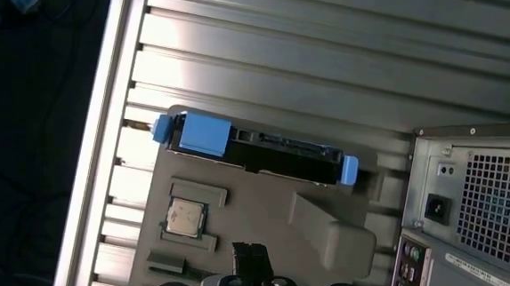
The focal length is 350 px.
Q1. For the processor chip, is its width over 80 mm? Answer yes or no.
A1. no

